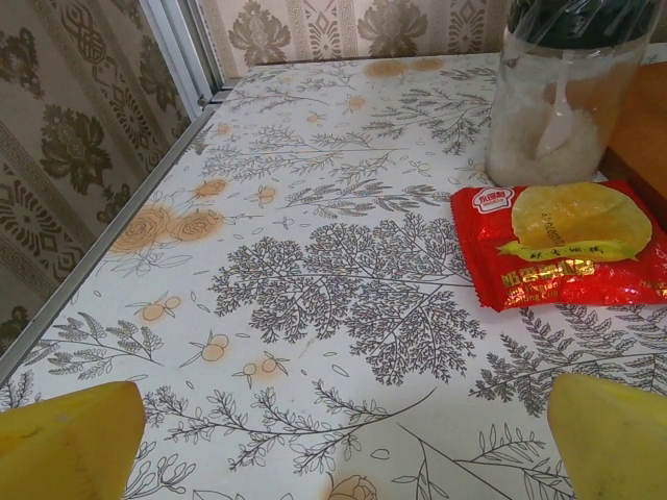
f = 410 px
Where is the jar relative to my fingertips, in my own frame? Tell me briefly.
About 10.2 centimetres right, 5.8 centimetres up and 13.9 centimetres forward.
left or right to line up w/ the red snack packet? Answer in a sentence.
The answer is right.
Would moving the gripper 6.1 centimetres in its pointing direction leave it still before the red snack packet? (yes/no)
yes
